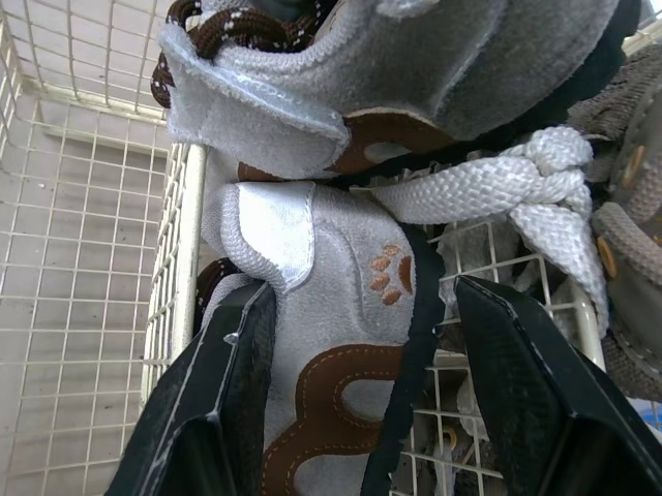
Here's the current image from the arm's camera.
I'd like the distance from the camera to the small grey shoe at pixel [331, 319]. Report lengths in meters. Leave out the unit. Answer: 0.104
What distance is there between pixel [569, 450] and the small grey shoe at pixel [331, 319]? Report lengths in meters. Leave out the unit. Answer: 0.058
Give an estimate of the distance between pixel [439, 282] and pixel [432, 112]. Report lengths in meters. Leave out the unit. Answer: 0.051
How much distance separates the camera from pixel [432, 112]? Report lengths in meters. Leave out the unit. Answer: 0.081
